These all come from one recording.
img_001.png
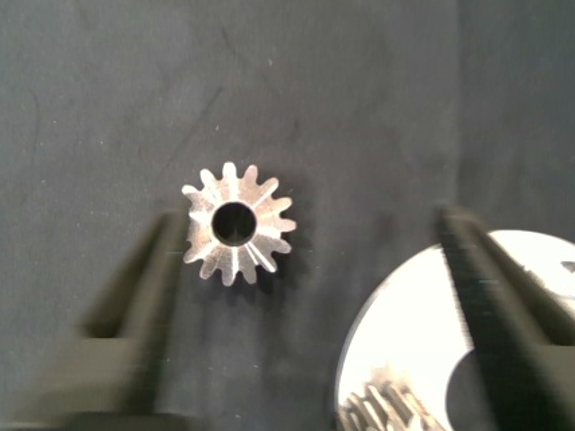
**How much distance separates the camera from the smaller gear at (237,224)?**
about 15.5 cm

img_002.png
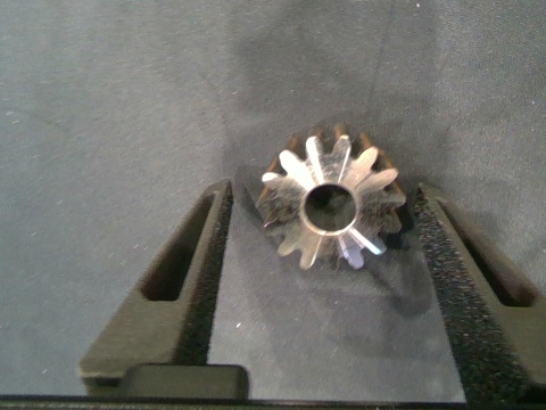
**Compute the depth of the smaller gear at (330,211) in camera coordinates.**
about 12.1 cm

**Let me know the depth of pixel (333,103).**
about 12.1 cm

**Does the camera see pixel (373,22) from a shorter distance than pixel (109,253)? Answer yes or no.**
yes

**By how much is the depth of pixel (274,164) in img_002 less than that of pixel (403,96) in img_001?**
6.1 cm

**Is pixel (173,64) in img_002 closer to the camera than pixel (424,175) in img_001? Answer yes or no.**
yes

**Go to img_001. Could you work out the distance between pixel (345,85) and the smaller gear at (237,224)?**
about 7.2 cm

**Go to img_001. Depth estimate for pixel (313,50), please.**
about 17.5 cm

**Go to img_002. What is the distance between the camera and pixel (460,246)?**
about 9.0 cm

